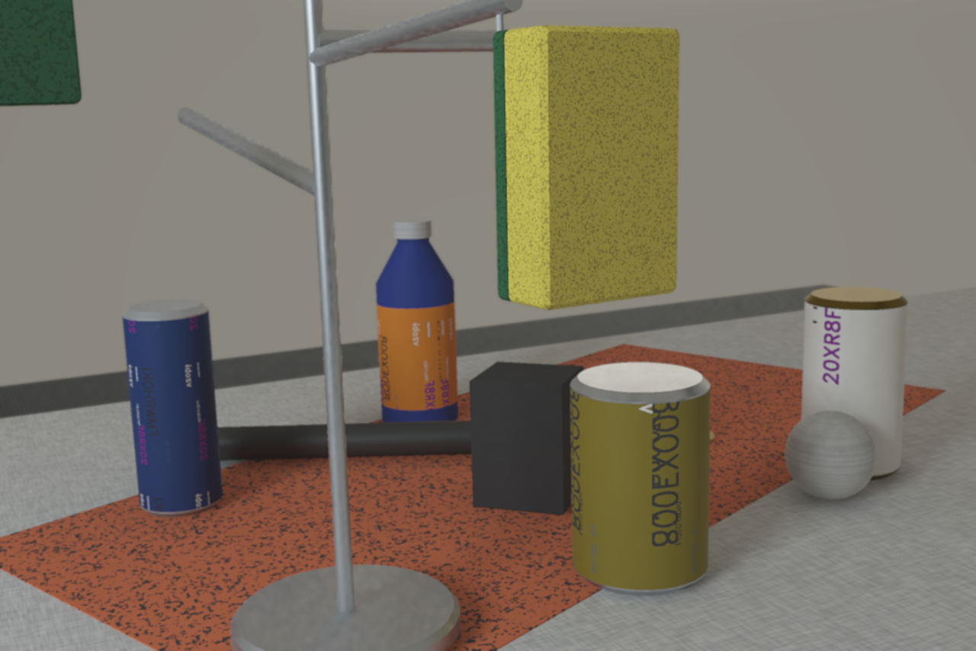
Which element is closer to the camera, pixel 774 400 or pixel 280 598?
pixel 280 598

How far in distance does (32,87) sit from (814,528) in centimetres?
49.6

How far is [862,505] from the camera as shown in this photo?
2.346 feet

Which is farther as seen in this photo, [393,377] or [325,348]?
[393,377]

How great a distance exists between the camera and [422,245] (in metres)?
0.90

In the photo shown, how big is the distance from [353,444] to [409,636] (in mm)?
310

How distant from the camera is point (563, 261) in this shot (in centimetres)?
38.2

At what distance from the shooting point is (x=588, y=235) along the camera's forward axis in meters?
0.39

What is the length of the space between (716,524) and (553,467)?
0.10 meters

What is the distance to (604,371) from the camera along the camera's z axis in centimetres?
61.7

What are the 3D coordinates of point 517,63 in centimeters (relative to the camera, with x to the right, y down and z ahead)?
(1.0, -8.7, 37.7)

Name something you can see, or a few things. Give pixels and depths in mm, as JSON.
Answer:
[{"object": "box", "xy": [521, 437], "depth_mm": 708}]

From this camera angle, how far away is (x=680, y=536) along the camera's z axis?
58.6cm

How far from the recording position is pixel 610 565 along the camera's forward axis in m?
0.59

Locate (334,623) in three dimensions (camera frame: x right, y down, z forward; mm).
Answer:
(-73, 142, 540)

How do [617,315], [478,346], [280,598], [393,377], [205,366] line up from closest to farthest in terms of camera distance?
1. [280,598]
2. [205,366]
3. [393,377]
4. [478,346]
5. [617,315]

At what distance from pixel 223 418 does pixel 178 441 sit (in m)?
0.25

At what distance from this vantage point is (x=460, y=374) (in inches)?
42.72
